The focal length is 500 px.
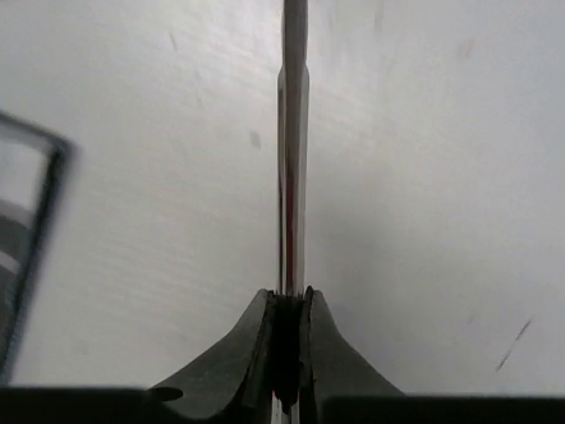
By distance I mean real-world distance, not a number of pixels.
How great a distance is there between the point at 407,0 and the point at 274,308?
132mm

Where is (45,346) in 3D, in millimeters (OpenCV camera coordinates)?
(-103, 59, 220)

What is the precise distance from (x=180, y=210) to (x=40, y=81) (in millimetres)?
74

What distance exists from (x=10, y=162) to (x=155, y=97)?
0.062 meters

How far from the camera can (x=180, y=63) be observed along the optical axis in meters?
0.201

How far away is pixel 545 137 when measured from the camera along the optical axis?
0.192m

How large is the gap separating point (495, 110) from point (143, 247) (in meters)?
0.152

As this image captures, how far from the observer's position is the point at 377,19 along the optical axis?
193 mm

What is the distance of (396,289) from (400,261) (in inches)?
0.47

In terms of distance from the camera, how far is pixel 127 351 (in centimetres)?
21.7

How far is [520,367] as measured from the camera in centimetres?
20.4

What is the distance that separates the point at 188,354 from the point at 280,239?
65mm

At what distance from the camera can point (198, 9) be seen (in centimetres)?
19.8

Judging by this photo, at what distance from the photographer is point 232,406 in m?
0.067

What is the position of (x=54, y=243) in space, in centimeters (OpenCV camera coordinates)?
(-9.5, 1.3, 21.3)

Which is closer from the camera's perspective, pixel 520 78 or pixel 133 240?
pixel 520 78

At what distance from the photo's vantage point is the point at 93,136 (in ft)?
0.677

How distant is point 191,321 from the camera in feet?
0.699

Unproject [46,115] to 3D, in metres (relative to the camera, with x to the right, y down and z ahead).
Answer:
(-0.093, -0.038, 0.205)
